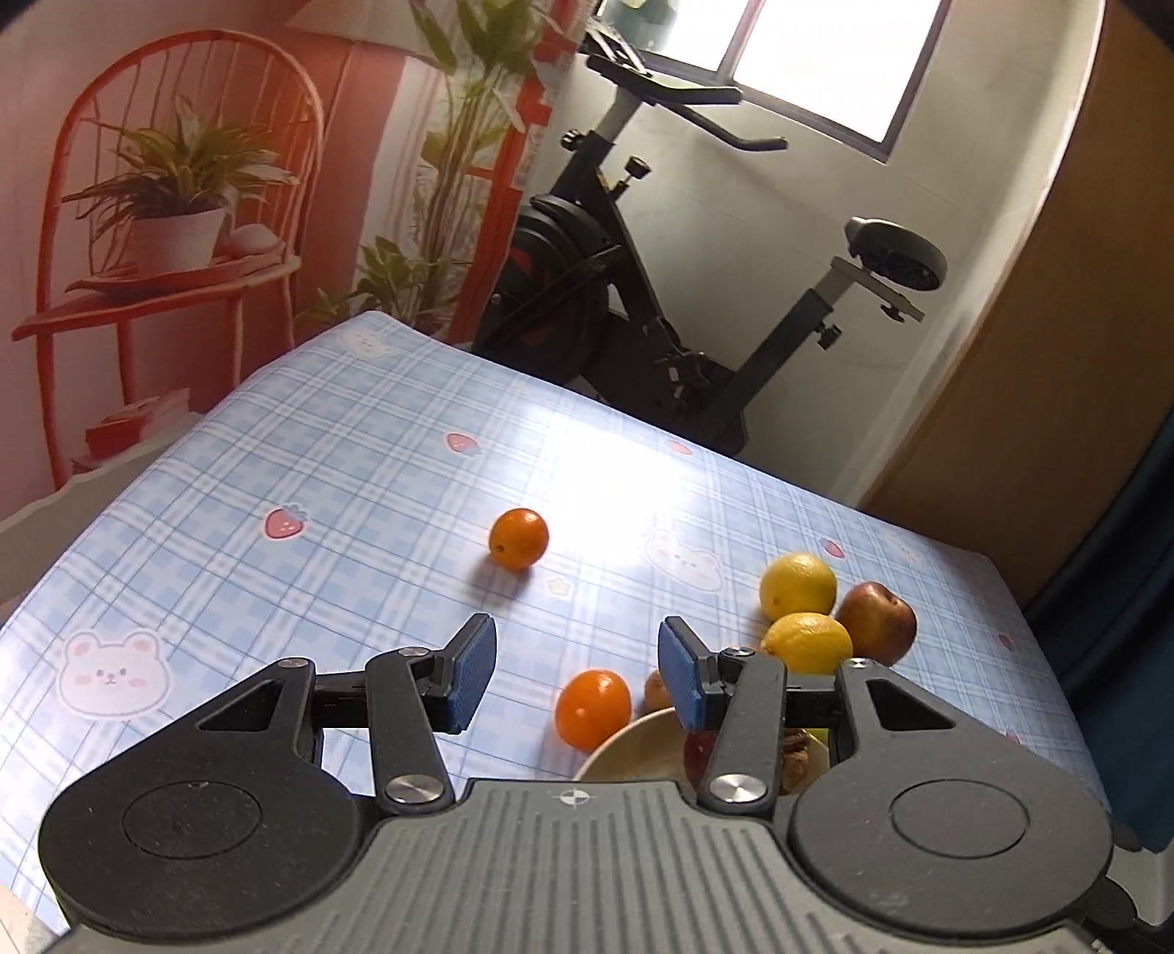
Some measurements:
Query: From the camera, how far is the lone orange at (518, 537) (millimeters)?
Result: 314 millimeters
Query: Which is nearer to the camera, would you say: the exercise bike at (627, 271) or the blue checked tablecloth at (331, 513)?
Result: the blue checked tablecloth
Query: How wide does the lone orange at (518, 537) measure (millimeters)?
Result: 35 millimeters
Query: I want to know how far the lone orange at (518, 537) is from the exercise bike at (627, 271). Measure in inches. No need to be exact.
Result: 36 inches
